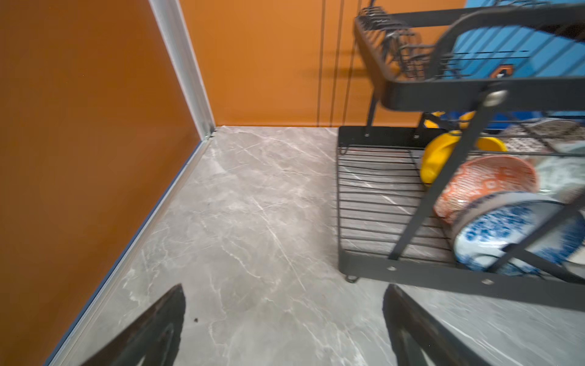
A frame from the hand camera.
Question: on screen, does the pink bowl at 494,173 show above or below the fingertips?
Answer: In the photo, the pink bowl at 494,173 is above the fingertips.

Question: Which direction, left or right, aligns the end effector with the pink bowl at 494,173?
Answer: My answer: right.

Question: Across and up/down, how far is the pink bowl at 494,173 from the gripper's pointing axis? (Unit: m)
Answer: You'd move 0.306 metres right and 0.037 metres down.

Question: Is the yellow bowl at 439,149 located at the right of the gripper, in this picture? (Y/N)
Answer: Y.

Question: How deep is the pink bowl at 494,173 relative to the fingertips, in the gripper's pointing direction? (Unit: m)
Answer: The pink bowl at 494,173 is 0.202 metres ahead.

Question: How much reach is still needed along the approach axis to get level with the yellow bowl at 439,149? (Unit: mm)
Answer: 246 millimetres.

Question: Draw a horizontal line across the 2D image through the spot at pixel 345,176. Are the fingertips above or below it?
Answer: In the 2D image, the fingertips are below the spot at pixel 345,176.

